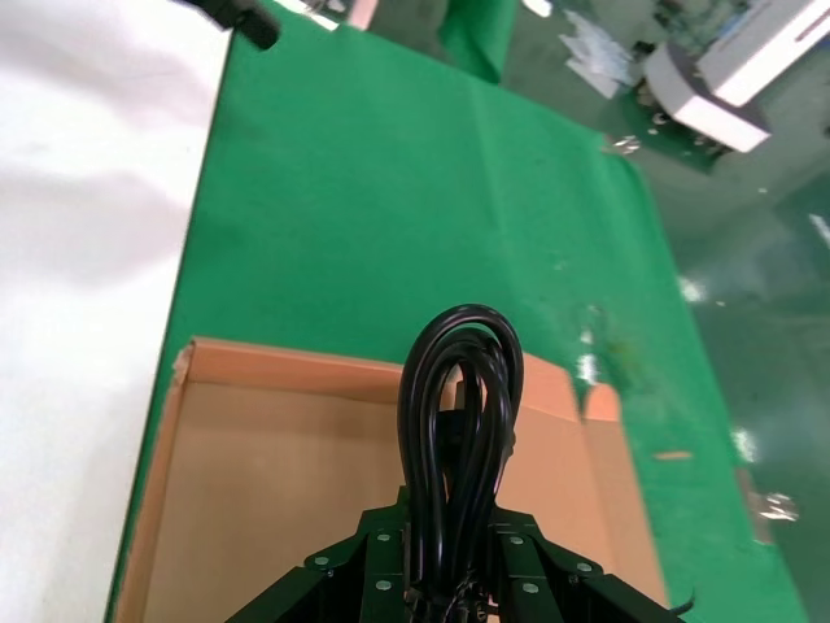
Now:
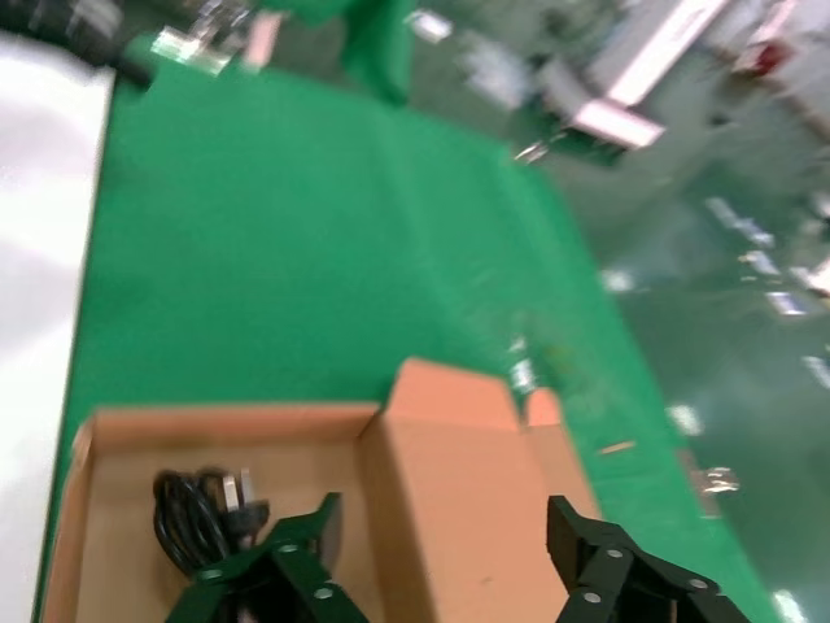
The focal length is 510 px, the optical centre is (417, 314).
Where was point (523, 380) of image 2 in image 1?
[586, 374]
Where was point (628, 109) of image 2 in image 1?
[734, 110]
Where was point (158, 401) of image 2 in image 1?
[245, 340]
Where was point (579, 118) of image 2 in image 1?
[679, 115]
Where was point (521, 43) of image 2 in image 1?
[626, 28]
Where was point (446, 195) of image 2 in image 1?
[533, 179]
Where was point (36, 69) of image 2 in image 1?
[168, 19]
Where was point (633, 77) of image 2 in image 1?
[745, 76]
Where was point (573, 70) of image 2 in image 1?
[679, 63]
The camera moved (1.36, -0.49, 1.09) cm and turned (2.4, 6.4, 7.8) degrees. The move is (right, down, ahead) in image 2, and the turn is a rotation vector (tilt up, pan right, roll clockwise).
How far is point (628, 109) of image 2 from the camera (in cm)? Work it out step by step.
In image 1: (734, 110)
Lens distortion: small
Without the rotation = (734, 110) rotated by (-2.4, -6.4, -7.8) degrees = (629, 111)
Shift in y = 111 - 109 = 2 px, too small to triangulate
Estimated depth ≈ 275.2 cm
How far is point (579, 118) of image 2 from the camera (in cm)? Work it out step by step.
In image 1: (679, 115)
Lens distortion: small
Without the rotation = (679, 115) rotated by (-2.4, -6.4, -7.8) degrees = (582, 120)
Shift in x = 582 - 579 = 3 px, too small to triangulate
Estimated depth ≈ 273.1 cm
